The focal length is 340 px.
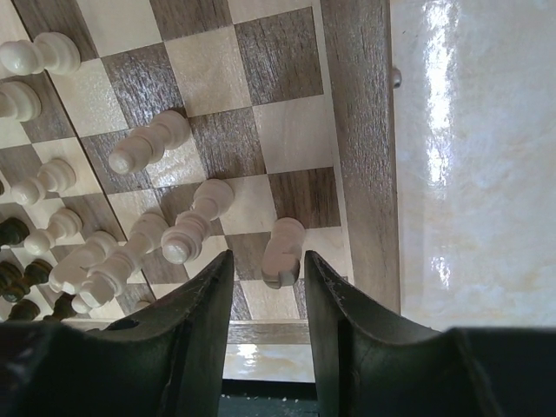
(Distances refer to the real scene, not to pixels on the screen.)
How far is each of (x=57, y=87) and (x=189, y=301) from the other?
0.126 metres

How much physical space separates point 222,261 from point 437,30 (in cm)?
12.5

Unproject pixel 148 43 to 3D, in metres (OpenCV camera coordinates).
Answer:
(-0.052, -0.067, 0.135)

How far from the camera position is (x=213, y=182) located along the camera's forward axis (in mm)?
158

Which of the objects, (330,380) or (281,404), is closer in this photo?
(330,380)

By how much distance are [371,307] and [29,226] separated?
207mm

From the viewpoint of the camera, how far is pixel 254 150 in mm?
150

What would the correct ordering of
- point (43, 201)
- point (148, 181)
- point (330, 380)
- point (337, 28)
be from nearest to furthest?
point (330, 380) < point (337, 28) < point (148, 181) < point (43, 201)

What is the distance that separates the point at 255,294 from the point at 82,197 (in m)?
0.108

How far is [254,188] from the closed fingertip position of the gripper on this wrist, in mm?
34

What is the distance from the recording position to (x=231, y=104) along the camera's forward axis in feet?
0.465

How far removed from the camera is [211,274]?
0.110m

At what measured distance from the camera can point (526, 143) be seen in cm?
15.2

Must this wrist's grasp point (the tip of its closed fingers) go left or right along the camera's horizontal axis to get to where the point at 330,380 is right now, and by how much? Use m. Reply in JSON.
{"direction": "right", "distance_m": 0.017}

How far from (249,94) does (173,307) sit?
0.091 m

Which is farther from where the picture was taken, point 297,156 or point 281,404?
point 281,404

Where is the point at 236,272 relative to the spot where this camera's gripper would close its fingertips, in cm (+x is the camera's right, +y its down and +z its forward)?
(-1.9, 1.3, 3.9)

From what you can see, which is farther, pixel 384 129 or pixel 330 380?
pixel 384 129

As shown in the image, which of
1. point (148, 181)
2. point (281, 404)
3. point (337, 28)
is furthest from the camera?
point (281, 404)

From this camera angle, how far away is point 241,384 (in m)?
0.288

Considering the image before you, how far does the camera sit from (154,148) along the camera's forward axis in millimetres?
127

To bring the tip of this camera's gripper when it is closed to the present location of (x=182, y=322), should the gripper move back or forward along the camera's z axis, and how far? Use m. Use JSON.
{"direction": "back", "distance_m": 0.076}

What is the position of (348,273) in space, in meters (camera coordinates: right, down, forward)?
(0.036, 0.032, 0.175)

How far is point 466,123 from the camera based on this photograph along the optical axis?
0.152 metres

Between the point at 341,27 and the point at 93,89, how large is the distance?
109 mm

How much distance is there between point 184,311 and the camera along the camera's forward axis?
0.081 meters

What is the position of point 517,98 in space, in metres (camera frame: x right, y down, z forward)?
(0.102, -0.048, 0.144)
